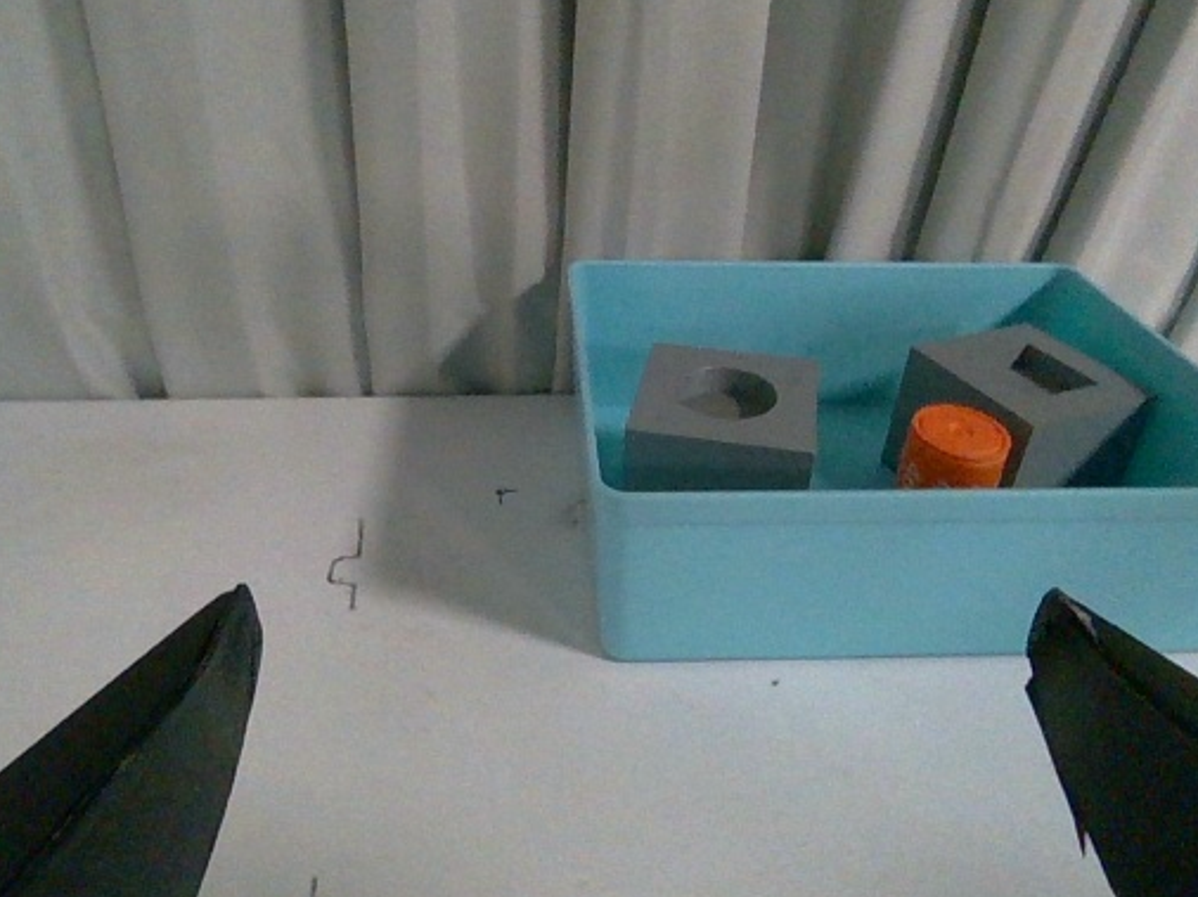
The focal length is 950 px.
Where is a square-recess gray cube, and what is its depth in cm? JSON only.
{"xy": [720, 422], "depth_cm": 44.0}
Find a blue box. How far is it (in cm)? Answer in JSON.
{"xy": [848, 566], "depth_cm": 40.1}
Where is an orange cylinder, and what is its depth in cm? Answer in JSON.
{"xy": [957, 446], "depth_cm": 44.9}
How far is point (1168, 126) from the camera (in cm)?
54.7
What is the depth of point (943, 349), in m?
0.526
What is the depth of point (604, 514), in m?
0.386
